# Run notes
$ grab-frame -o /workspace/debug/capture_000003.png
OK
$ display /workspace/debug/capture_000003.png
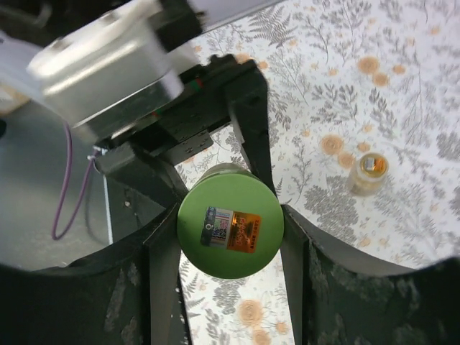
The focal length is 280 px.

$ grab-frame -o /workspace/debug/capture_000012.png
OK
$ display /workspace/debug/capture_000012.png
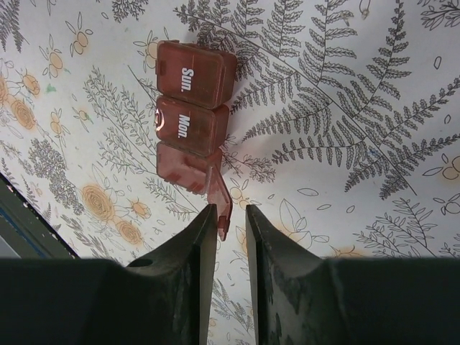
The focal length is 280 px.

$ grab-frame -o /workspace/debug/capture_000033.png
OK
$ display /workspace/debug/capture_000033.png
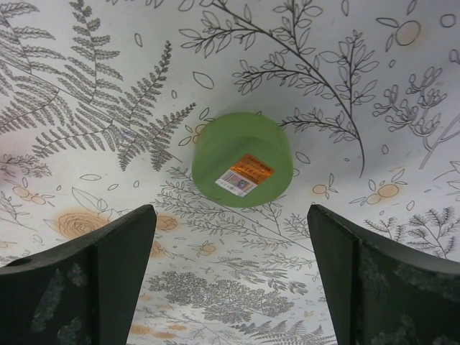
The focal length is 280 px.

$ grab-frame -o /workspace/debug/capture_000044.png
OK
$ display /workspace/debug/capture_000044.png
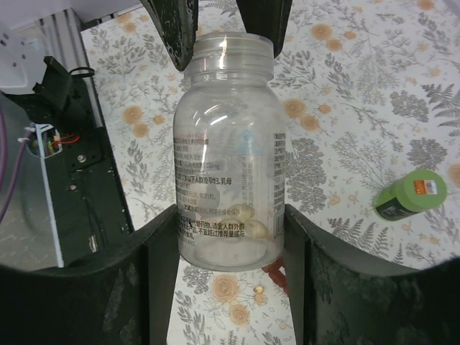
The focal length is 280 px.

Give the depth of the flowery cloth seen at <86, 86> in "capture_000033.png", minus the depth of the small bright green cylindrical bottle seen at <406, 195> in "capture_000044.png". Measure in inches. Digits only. -8.5
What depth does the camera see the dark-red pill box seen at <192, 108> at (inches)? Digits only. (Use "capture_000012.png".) 6.0
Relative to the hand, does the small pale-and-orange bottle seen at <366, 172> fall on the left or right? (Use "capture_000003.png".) right
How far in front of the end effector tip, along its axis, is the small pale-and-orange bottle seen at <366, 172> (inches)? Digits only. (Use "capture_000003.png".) 6.9
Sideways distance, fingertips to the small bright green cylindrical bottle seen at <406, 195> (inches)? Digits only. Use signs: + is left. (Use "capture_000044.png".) -8.4
